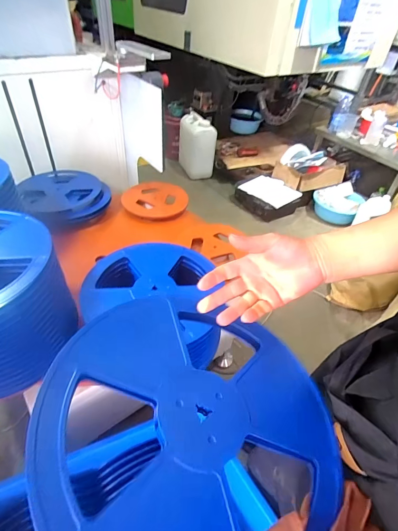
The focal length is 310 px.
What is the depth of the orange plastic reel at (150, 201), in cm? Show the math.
Edges: (120, 201), (188, 201)
Real size ≈ 28.2 cm
Apparent size = 188 - 120 = 68 px
Depth = focal length × real size / apparent size = 310 × 28.2 / 68 = 128.6 cm
